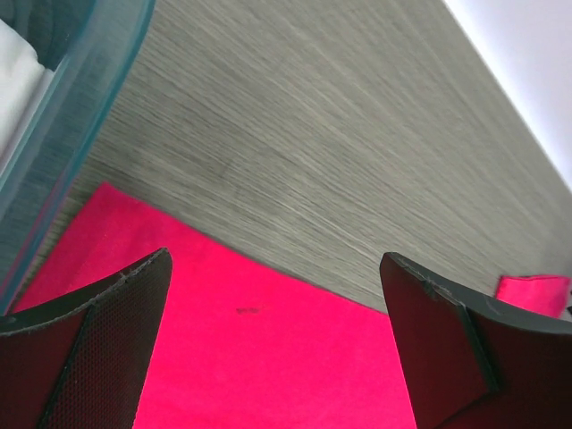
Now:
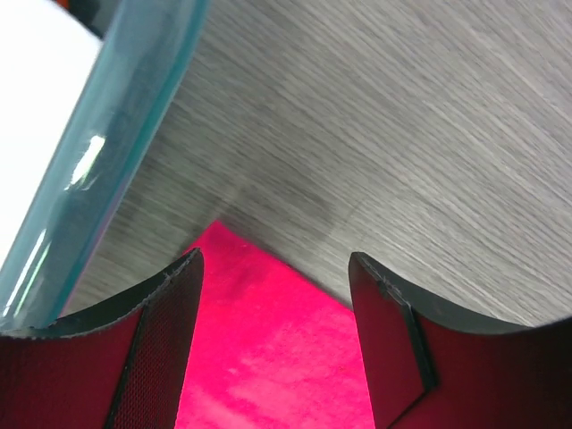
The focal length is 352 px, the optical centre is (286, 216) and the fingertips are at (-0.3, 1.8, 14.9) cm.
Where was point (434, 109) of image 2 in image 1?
[275, 83]
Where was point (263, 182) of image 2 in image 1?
[143, 146]
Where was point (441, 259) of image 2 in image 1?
[300, 203]
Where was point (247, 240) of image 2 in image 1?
[139, 201]
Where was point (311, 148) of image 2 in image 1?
[183, 115]
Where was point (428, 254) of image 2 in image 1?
[290, 199]
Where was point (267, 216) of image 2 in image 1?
[152, 177]
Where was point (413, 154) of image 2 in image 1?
[266, 118]
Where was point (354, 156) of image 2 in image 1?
[220, 121]
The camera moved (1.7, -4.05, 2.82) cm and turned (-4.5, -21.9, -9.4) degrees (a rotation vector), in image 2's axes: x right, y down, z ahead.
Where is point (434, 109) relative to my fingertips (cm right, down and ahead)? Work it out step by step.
In image 1: (275, 83)
Lens distortion: small
Without the rotation = (275, 83) rotated by (4.5, 21.9, 9.4) degrees = (444, 50)
Disparity in y = 50 - 109 = -59 px
Pixels from centre = 50 - 216 = -166 px
Depth = (focal length * move down - pixels from centre * move ahead) / disparity = (352 * (-4.05) - (-166) * 2.82) / (-59) = (-1425.6 - (-468.12)) / (-59) = -957.48 / (-59) = 16.2 cm
Right of the camera = (x - centre x) * depth / focal length = (434 - 286) * 16.2 / 352 = 6.8 cm
Down from the camera = (y - centre y) * depth / focal length = (109 - 216) * 16.2 / 352 = -4.9 cm
From the fingertips = (right, down, depth) - fingertips = (6.8, -4.9, 16.2) - (-0.3, 1.8, 14.9) = (7.1, -6.7, 1.3) cm
Is that point where the fingertips would close? no
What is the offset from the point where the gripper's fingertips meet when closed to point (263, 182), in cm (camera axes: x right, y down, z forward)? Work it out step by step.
In image 1: (143, 146)
Lens distortion: small
Without the rotation = (143, 146) rotated by (4.5, 21.9, 9.4) degrees = (297, 112)
Disparity in y = 112 - 182 = -70 px
Pixels from centre = 112 - 216 = -104 px
Depth = (focal length * move down - pixels from centre * move ahead) / disparity = (352 * (-4.05) - (-104) * 2.82) / (-70) = (-1425.6 - (-293.28)) / (-70) = -1132.32 / (-70) = 16.2 cm
Right of the camera = (x - centre x) * depth / focal length = (263 - 286) * 16.2 / 352 = -1.1 cm
Down from the camera = (y - centre y) * depth / focal length = (182 - 216) * 16.2 / 352 = -1.6 cm
From the fingertips = (right, down, depth) - fingertips = (-1.1, -1.6, 16.2) - (-0.3, 1.8, 14.9) = (-0.8, -3.4, 1.3) cm
Is that point where the fingertips would close? no
